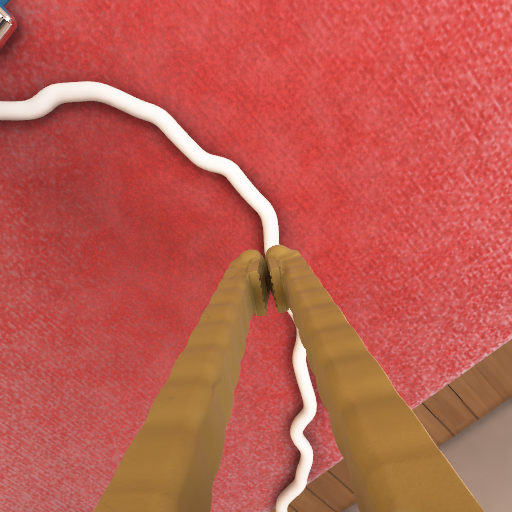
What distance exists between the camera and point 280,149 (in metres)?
0.30

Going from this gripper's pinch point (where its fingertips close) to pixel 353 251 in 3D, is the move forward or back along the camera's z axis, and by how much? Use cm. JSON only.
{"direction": "forward", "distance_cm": 9.8}

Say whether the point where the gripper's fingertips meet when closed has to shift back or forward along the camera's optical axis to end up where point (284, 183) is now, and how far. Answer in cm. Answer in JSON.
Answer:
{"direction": "forward", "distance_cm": 7.6}

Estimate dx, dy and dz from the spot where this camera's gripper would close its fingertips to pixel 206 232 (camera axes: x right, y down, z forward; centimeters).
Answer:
(-6.2, -3.9, 8.8)

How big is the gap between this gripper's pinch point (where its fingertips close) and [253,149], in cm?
13.8

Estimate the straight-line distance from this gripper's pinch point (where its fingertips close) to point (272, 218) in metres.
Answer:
0.09

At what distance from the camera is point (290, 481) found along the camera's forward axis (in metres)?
0.42

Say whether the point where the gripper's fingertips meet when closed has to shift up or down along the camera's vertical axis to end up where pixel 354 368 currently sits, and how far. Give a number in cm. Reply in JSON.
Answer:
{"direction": "down", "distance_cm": 2.0}

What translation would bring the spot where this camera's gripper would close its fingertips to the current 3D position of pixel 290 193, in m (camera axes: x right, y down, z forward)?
(0.027, -0.079, 0.079)

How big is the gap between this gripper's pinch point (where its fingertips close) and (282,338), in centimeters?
15.1

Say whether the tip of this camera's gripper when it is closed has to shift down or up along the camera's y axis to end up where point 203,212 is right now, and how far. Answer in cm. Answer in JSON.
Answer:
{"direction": "up", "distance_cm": 6.0}

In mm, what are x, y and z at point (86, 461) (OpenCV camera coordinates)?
(-224, 271, 397)

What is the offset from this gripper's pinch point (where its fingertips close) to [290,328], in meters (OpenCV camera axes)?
(0.032, 0.071, 0.121)

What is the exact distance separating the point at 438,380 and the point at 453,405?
1.18 metres

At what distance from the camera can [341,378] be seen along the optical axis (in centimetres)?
9.0

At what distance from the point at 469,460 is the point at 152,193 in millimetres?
1598

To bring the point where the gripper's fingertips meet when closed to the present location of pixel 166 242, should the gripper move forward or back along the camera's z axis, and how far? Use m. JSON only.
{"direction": "forward", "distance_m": 0.089}

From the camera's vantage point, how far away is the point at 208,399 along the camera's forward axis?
0.318 ft

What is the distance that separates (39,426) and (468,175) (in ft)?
1.91

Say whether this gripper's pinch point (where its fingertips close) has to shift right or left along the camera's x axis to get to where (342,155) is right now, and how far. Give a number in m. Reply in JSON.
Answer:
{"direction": "right", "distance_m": 0.078}
